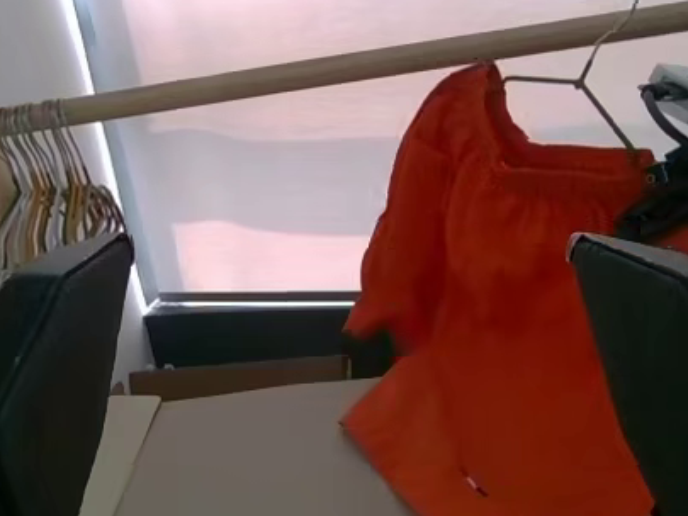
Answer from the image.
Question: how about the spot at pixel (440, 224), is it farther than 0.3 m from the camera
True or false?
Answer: True.

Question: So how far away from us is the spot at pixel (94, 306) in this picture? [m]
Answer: Approximately 0.085 m.

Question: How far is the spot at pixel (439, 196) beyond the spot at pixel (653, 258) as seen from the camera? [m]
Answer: Approximately 0.530 m.

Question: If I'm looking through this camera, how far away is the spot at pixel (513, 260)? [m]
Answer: Approximately 0.589 m.

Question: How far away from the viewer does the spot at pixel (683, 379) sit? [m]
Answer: Approximately 0.083 m.

